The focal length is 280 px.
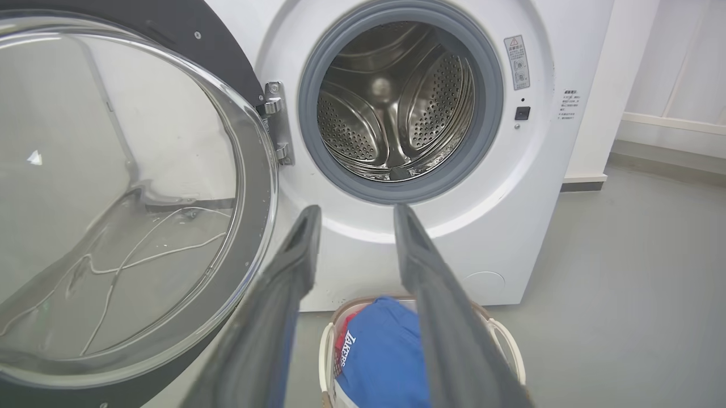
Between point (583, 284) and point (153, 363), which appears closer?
point (153, 363)

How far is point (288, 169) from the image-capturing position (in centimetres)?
51.4

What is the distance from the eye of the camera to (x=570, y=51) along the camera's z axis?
1.316 ft

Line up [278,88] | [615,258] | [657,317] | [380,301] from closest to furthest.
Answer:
1. [278,88]
2. [380,301]
3. [657,317]
4. [615,258]

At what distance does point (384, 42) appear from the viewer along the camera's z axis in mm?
718

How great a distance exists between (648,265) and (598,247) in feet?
0.425

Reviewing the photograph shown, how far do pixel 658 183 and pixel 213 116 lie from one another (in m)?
1.753

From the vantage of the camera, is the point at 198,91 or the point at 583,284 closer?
the point at 198,91

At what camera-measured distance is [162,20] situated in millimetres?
262

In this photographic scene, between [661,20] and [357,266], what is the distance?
6.006 ft

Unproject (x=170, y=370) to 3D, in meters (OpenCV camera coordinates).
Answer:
(-0.219, 0.203, 0.312)

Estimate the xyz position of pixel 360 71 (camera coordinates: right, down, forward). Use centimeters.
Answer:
(-0.1, -34.5, 77.5)

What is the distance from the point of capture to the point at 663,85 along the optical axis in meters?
1.308

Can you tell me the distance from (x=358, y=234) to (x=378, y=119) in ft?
1.356

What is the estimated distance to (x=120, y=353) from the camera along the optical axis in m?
0.236

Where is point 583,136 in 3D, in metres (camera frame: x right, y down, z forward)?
(0.868, -0.228, 1.062)

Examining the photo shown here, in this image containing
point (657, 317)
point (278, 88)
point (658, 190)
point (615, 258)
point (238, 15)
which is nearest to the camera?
point (238, 15)

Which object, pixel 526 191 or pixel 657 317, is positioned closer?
pixel 526 191

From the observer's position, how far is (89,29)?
207mm

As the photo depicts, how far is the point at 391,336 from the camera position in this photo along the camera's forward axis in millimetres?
486

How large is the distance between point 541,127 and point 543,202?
0.146 m

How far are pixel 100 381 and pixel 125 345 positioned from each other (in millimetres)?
63

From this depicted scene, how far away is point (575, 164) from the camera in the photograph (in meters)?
1.119
